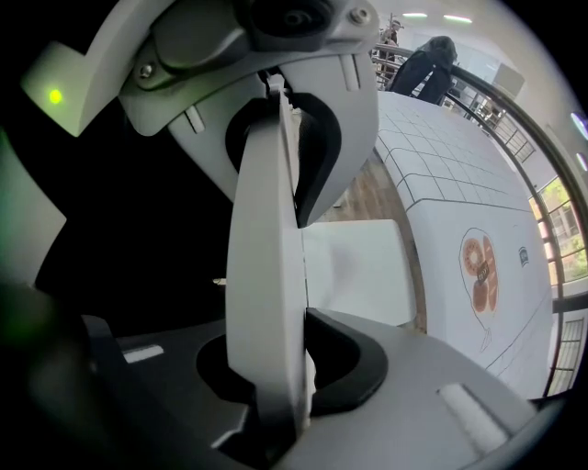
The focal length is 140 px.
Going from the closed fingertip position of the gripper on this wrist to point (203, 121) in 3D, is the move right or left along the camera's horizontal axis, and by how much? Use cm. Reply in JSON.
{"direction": "left", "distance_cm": 3.2}

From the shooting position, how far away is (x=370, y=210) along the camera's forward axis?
939 millimetres

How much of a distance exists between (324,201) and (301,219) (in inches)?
0.88

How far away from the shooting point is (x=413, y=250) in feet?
2.624

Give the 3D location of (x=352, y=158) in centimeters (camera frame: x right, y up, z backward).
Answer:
(3.1, 4.3, -6.5)

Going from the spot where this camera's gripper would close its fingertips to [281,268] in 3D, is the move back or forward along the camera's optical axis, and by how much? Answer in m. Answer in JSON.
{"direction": "back", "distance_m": 0.060}

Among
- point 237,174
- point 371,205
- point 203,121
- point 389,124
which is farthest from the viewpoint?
point 371,205

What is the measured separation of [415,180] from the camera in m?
0.172

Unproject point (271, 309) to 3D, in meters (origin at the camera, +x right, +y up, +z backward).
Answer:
(-0.008, -0.023, -0.042)

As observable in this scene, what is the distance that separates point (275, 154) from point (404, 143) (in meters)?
0.308

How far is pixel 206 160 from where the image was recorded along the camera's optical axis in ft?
0.189

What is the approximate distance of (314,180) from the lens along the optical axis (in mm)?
76

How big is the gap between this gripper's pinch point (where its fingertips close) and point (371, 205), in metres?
1.074

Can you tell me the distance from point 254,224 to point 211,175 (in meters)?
0.043

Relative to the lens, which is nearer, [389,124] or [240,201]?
[240,201]

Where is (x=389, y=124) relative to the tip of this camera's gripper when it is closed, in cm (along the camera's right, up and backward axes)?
(22.8, 32.1, -12.5)

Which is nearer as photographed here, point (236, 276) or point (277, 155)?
point (236, 276)

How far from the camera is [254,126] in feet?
0.248

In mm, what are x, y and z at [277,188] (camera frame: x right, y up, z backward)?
(-8, 23, -61)

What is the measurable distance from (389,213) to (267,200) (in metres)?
1.127

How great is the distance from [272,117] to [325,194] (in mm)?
66

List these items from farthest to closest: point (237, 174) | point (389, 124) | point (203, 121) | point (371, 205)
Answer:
point (371, 205)
point (389, 124)
point (237, 174)
point (203, 121)

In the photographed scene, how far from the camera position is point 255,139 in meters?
0.073

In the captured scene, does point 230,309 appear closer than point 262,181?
Yes

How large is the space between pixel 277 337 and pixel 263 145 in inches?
3.66

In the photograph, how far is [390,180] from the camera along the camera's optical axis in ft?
3.294

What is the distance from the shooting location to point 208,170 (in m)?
0.063
